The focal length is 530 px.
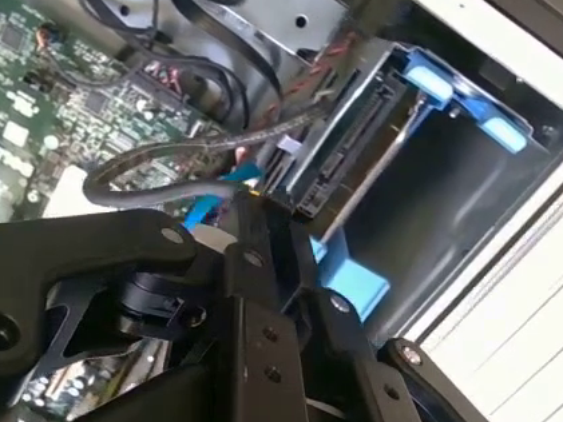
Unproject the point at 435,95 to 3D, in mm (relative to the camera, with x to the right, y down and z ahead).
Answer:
(51, -38, 183)

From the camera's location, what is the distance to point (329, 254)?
22.0 cm

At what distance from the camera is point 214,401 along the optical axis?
79mm

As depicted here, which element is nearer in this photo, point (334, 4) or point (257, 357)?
point (257, 357)

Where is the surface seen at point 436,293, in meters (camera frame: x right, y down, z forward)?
(0.059, 0.032, 0.204)

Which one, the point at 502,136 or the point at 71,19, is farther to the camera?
the point at 71,19

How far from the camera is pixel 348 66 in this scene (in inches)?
8.36

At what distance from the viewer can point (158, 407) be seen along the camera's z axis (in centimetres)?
7.4

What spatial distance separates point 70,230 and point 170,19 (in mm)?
249

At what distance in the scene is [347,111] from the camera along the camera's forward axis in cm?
19.6

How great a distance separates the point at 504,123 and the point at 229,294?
124 millimetres

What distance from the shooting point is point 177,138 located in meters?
0.328

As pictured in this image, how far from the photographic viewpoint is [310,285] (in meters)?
0.134

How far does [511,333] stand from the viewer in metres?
0.391

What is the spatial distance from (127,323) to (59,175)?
26.6 centimetres

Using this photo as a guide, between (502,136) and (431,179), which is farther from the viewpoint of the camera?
(431,179)

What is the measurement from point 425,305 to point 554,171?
6.5cm

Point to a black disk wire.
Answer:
(171, 194)
